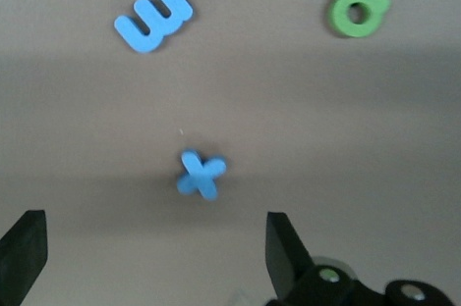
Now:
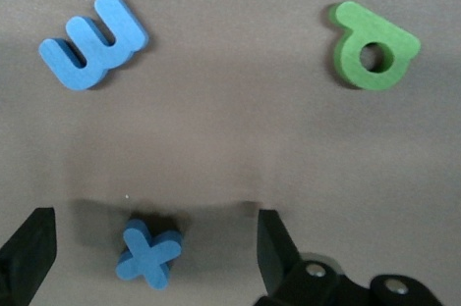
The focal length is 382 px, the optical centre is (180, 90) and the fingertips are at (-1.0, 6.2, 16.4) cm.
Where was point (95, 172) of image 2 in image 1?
[157, 114]
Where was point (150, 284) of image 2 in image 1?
[203, 194]
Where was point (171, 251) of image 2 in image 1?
[219, 169]
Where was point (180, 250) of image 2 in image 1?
[226, 168]
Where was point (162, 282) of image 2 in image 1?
[213, 192]
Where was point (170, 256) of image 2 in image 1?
[218, 172]
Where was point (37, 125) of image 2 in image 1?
[113, 81]
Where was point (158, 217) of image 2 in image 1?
[206, 145]
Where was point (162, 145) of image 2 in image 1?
[207, 90]
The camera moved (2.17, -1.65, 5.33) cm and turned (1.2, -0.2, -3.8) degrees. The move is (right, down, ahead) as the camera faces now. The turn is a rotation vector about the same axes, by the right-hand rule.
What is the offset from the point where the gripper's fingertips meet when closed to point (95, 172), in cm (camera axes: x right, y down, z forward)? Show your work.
Same point in image 1: (157, 114)
Lens distortion: small
With the camera's turn undone = (157, 114) rotated by (-1.2, 0.2, 3.8) degrees = (156, 120)
Parallax in x = 156 - 95 = 61 px
Pixels from centre = 156 - 180 = -24 px
Depth = (focal length · move right - pixels from centre · move ahead) / parallax = (382 · 2.17 - (-24) · 5.33) / 61 = (828.94 - (-127.92)) / 61 = 956.86 / 61 = 15.7 cm
Right of the camera = (x - centre x) · depth / focal length = (95 - 180) · 15.7 / 382 = -3.5 cm
Down from the camera = (y - centre y) · depth / focal length = (172 - 90) · 15.7 / 382 = 3.4 cm
From the fingertips = (right, down, depth) - fingertips = (-3.5, 3.4, 15.7) - (-1.0, 6.2, 16.4) = (-2.5, -2.8, -0.7) cm
Between the fingers? no
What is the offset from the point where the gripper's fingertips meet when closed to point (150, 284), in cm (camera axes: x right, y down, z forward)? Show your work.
Same point in image 1: (203, 194)
Lens distortion: small
With the camera's turn undone = (203, 194) rotated by (-1.2, 0.2, 3.8) degrees = (197, 204)
Parallax in y = 204 - 284 = -80 px
Pixels from centre = 204 - 90 = 114 px
Depth = (focal length · move down - pixels from centre · move ahead) / parallax = (382 · (-1.65) - 114 · 5.33) / (-80) = (-630.3 - 607.62) / (-80) = -1237.92 / (-80) = 15.5 cm
Right of the camera = (x - centre x) · depth / focal length = (150 - 180) · 15.5 / 382 = -1.2 cm
Down from the camera = (y - centre y) · depth / focal length = (284 - 90) · 15.5 / 382 = 7.9 cm
From the fingertips = (right, down, depth) - fingertips = (-1.2, 7.9, 15.5) - (-1.0, 6.2, 16.4) = (-0.2, 1.7, -0.9) cm
Between the fingers? maybe
